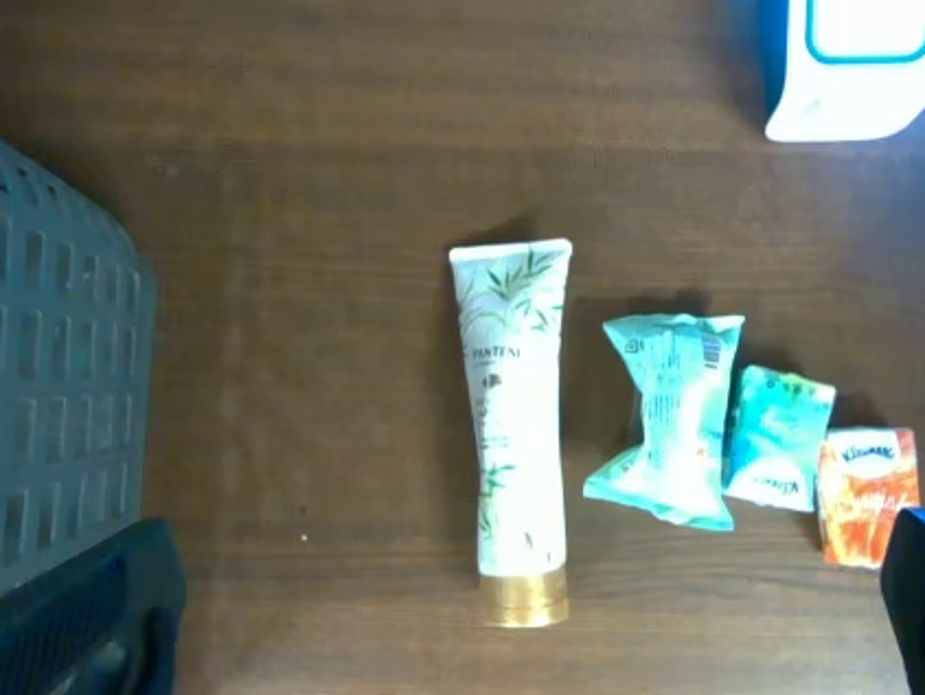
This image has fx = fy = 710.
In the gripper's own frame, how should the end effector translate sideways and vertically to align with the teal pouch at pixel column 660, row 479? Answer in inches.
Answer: Right by 2.6 inches / down by 7.2 inches.
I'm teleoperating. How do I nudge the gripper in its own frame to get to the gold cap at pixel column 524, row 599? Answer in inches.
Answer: Left by 0.3 inches / down by 9.3 inches / forward by 7.8 inches.
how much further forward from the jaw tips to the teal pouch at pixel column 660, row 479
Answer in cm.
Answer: 23.2 centimeters.
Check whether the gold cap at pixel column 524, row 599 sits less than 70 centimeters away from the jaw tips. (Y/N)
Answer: Y.
